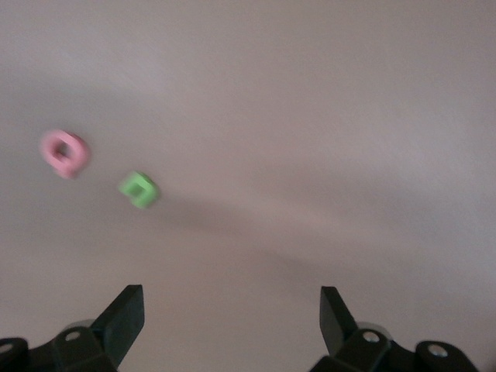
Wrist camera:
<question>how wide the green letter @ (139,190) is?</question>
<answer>The green letter @ (139,190) is approximately 3.3 cm in width.</answer>
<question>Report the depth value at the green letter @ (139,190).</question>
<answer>The distance from the camera to the green letter @ (139,190) comes out to 26.7 cm.</answer>
